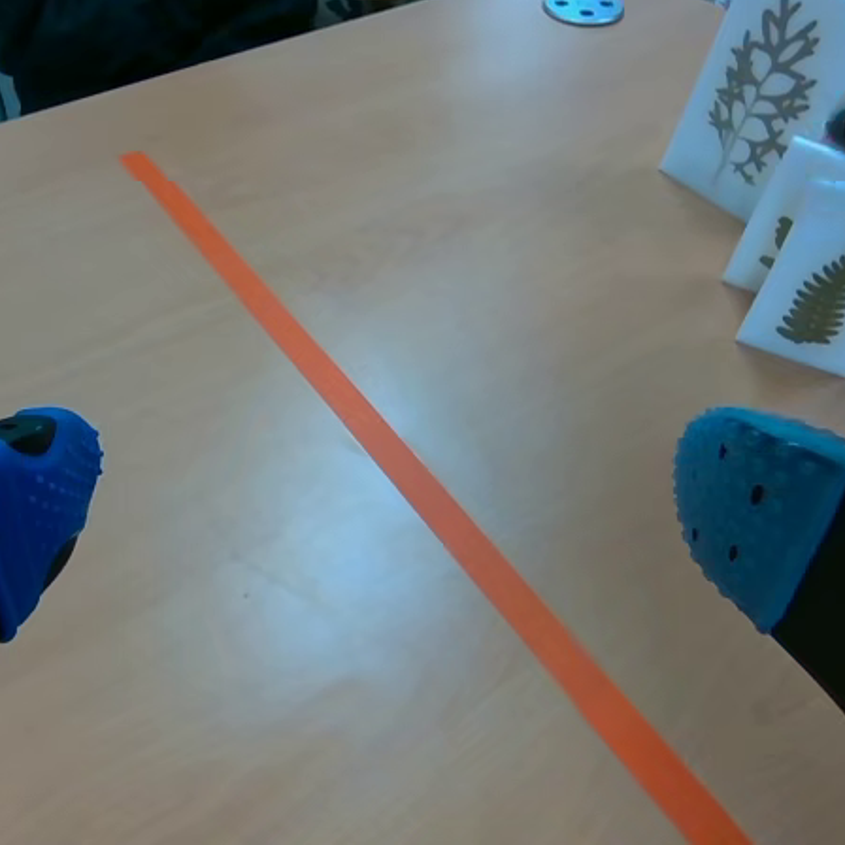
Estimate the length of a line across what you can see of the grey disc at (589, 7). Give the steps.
Real span ≈ 7.1 cm
Edge pixels: (544, 7), (623, 7)
Span in pixels = 623 - 544 = 79 px
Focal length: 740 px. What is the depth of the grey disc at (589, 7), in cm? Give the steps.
Depth = focal length × real span / span in pixels = 740 × 7.1 / 79 = 66.5 cm
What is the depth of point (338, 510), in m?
0.358
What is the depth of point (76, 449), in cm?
10.6
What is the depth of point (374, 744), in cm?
29.5
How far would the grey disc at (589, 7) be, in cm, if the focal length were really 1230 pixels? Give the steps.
Depth = focal length × real span / span in pixels = 1230 × 7.1 / 79 = 110.5 cm
